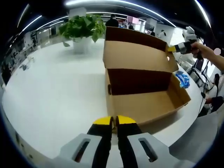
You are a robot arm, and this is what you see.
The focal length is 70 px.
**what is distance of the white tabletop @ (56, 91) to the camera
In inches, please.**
8.7

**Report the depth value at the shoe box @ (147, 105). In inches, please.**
8.8

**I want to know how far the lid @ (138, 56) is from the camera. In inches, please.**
9.7

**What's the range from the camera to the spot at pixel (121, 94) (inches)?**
9.3

